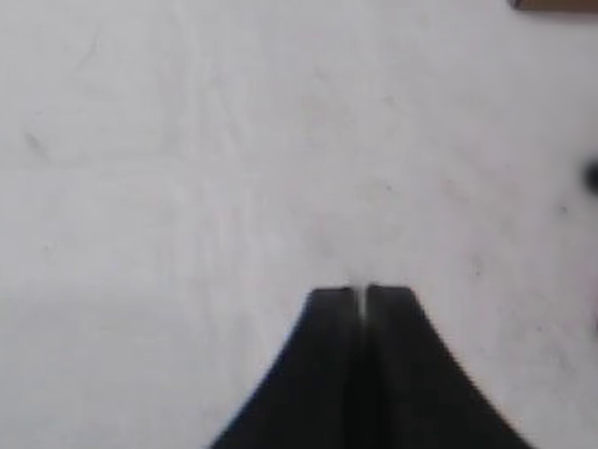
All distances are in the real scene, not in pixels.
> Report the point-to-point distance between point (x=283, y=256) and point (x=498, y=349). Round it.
About 3 inches apart.
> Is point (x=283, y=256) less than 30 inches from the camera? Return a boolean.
True
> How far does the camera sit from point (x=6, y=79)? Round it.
It's 12 inches away.
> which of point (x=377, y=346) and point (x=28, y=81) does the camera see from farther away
Point (x=28, y=81) is the farther one.
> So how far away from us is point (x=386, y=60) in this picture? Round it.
Looks like 14 inches.
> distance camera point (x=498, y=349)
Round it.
Close to 12 inches.
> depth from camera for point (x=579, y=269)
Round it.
Roughly 13 inches from the viewpoint.
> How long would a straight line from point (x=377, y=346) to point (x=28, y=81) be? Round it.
Best guess: 9 inches.
